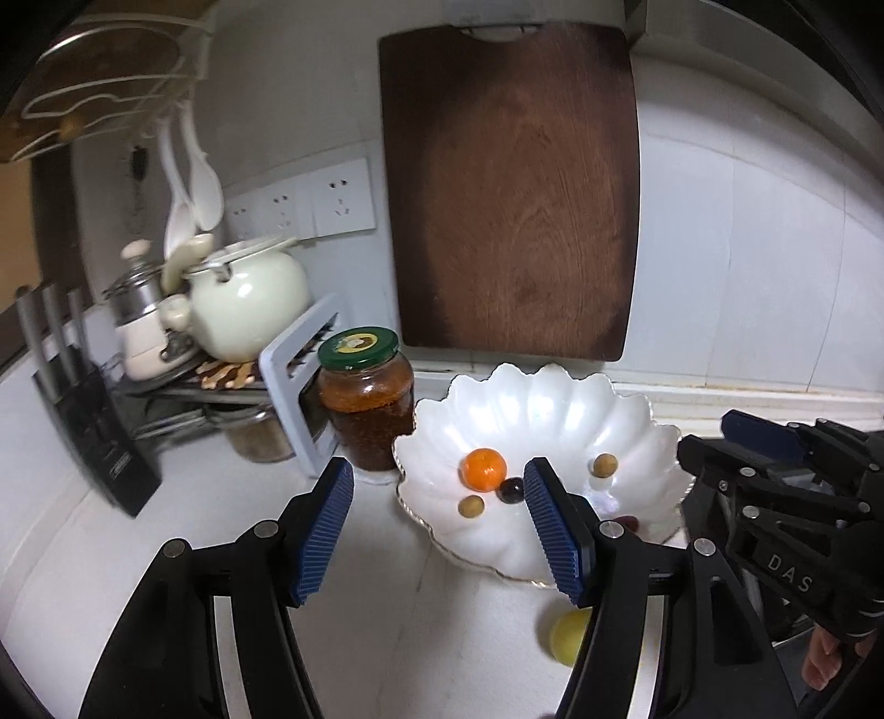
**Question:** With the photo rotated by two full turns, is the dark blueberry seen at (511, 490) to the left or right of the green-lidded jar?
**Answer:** Right

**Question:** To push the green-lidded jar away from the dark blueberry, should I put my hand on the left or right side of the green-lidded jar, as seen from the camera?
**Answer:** Right

